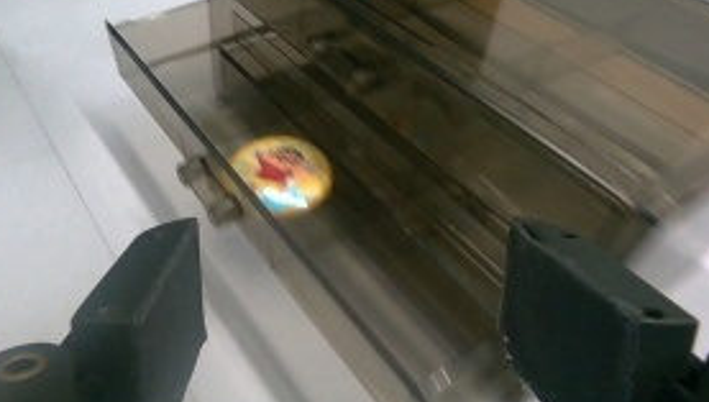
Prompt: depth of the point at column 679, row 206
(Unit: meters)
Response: 0.142 m

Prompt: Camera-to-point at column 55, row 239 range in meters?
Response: 0.241 m

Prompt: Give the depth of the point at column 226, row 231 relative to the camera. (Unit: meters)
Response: 0.255 m

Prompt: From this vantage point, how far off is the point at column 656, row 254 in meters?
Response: 0.164 m

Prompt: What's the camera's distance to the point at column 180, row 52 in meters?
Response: 0.282 m

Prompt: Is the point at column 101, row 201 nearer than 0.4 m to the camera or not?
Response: Yes

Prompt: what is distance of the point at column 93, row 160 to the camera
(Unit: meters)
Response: 0.280 m

